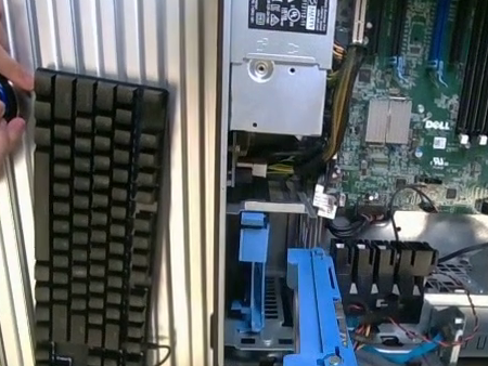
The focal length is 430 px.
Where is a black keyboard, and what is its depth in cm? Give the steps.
Location: (100, 134)
Endpoints: (36, 258), (151, 262)
Size in the image = √((151 − 36)² + (262 − 258)²) = 115 px
Real size ≈ 12.2 cm
Distance from the camera = focal length × real size / size in the image = 430 × 12.2 / 115 = 45.6 cm
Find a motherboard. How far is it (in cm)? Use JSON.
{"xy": [483, 104], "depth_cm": 44.4}
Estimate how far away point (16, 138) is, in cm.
42.6
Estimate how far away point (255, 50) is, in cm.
27.5
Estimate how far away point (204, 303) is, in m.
0.517
